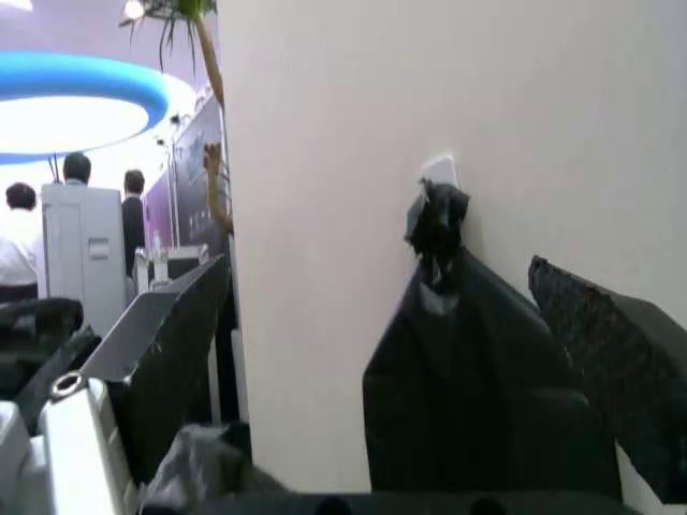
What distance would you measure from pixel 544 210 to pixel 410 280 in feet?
0.592

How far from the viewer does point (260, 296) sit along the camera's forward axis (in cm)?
80.6

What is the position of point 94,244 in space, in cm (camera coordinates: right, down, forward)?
(-113.2, -5.1, 160.8)

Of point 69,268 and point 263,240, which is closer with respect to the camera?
point 263,240

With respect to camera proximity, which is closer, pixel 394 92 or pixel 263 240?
pixel 394 92

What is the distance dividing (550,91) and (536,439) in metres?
0.260

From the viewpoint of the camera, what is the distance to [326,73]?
60.5cm

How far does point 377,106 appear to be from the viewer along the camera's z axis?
20.50 inches

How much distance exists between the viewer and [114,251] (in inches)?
65.11

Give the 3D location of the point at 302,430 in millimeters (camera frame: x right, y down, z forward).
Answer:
(-74, 254, 687)

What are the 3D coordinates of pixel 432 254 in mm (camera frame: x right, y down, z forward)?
(113, -4, 427)

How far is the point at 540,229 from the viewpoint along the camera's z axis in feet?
1.170

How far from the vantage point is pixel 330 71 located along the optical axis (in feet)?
1.958

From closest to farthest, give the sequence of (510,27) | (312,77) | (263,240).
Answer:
(510,27), (312,77), (263,240)

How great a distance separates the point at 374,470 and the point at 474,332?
230mm

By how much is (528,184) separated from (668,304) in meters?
0.139

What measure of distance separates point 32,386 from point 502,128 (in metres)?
1.166

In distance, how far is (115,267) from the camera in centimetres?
164.8

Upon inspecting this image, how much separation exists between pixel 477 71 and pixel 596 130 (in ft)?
0.447

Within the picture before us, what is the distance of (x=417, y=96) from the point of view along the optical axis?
0.468 metres

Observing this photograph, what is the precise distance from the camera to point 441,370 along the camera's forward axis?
42.9cm

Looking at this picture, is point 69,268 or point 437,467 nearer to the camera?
point 437,467

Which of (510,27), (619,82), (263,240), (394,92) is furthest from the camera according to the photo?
(263,240)
